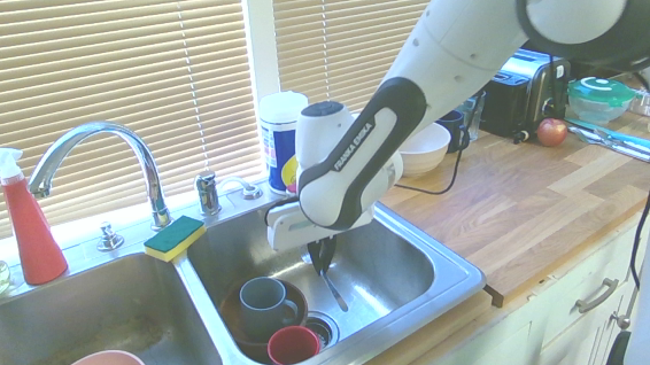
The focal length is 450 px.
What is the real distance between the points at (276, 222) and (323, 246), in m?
0.13
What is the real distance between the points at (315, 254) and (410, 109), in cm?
42.4
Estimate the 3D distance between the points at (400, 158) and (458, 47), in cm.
22.9
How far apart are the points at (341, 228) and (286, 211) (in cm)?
16.2
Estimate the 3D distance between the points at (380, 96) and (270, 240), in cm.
37.1
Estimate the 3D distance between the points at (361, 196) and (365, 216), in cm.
24.2
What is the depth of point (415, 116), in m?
0.50
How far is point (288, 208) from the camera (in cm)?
76.2
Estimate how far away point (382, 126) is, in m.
0.52
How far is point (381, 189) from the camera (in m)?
0.65
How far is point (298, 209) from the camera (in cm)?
75.9
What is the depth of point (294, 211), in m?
0.76
